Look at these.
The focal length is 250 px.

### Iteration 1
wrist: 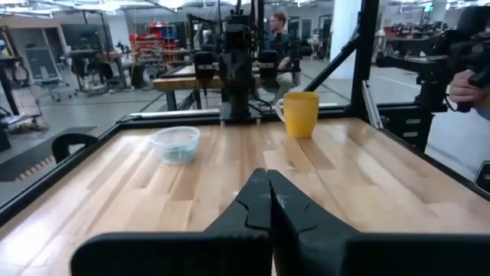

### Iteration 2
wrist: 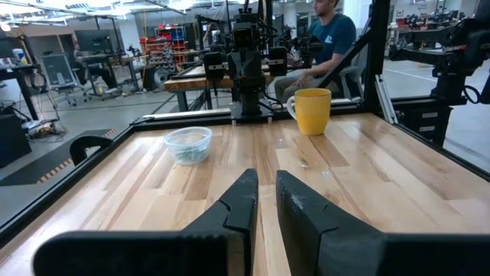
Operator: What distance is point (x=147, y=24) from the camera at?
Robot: Roughly 4.458 m from the viewpoint.
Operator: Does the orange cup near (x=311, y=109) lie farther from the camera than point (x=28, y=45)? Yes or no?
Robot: No.
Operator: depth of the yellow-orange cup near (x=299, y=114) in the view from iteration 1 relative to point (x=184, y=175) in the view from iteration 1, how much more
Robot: It's 0.112 m deeper.
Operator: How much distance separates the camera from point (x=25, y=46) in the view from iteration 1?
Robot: About 3.922 m from the camera.
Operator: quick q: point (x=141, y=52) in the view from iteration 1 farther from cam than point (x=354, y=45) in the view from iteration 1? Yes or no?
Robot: Yes.
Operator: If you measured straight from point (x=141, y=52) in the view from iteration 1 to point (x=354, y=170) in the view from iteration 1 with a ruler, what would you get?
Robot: Somewhere around 4.767 m.
